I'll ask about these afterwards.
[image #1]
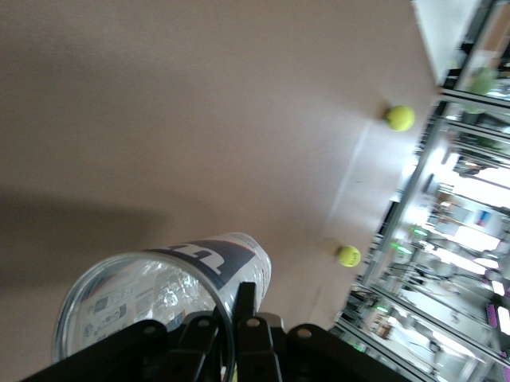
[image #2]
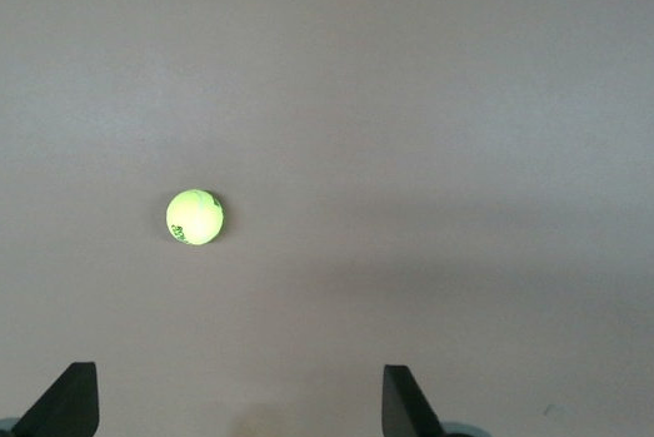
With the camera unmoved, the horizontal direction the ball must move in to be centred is right.
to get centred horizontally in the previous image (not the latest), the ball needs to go left.
